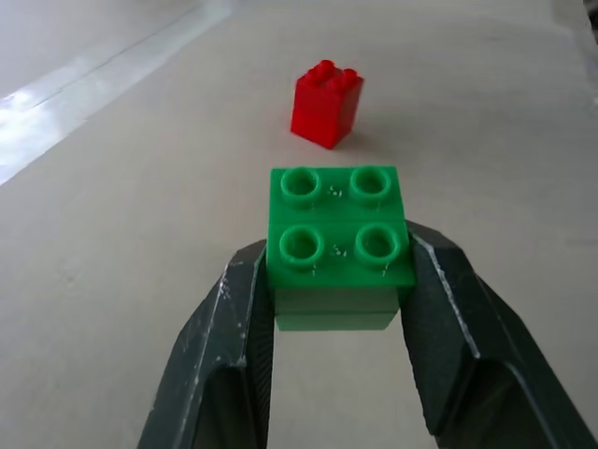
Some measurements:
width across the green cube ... 32 millimetres
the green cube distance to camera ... 84 millimetres
